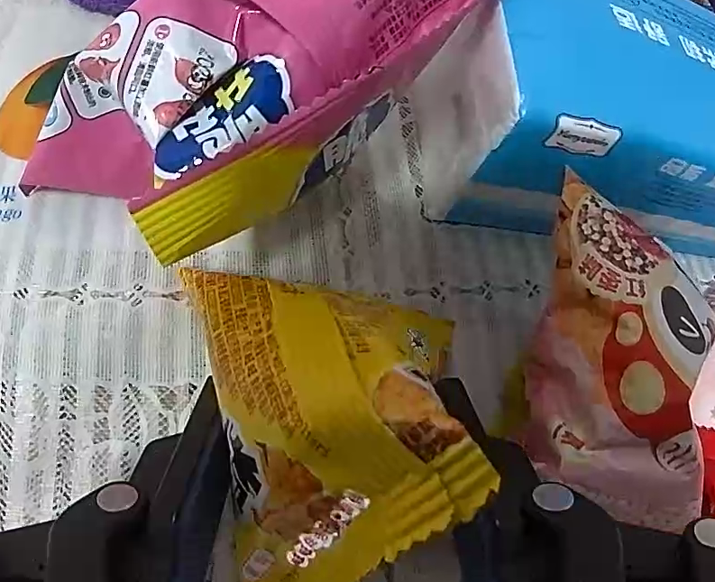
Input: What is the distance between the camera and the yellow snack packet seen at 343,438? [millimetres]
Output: About 84 millimeters
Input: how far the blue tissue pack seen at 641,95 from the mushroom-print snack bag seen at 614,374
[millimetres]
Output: About 72 millimeters
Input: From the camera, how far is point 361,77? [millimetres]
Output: About 99 millimeters
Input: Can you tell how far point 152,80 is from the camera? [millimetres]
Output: About 99 millimeters
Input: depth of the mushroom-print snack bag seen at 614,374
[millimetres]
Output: About 99 millimeters
